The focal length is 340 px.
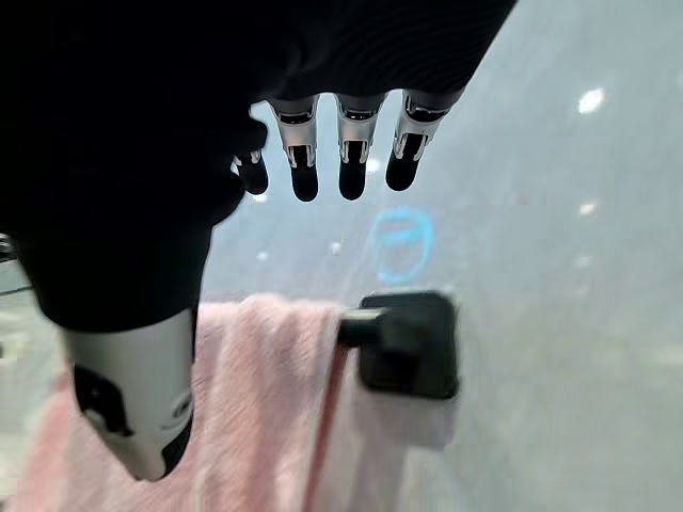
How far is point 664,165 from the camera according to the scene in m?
0.205

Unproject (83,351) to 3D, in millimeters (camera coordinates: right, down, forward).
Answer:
(-44, 14, 62)

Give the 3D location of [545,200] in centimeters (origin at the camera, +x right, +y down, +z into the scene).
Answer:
(15.5, -5.2, 23.8)

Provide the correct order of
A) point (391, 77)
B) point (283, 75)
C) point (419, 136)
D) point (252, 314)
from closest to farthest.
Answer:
point (283, 75) < point (391, 77) < point (419, 136) < point (252, 314)

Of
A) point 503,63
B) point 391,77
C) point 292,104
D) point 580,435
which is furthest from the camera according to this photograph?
point 503,63

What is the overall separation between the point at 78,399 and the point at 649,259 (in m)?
0.265

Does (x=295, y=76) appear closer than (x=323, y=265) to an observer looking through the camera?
Yes

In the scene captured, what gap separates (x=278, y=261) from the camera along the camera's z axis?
0.364 metres

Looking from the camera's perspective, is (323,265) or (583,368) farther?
(323,265)

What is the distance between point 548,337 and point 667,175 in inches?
4.89

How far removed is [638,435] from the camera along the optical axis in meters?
0.161

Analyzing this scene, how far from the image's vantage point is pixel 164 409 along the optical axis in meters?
0.072

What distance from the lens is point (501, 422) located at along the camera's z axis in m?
0.195

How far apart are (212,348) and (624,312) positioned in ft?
0.888

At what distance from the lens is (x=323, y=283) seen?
1.042 ft

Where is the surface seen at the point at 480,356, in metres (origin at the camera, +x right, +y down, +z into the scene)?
(0.099, 0.054, 0.216)

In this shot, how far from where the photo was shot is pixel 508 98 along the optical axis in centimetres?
29.1

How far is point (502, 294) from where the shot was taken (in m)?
0.225

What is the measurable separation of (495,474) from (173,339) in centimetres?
20.0

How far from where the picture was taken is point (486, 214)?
0.257m

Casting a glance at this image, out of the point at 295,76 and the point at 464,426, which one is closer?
the point at 295,76

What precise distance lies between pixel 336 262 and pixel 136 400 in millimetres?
259

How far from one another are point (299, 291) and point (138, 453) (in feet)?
0.843
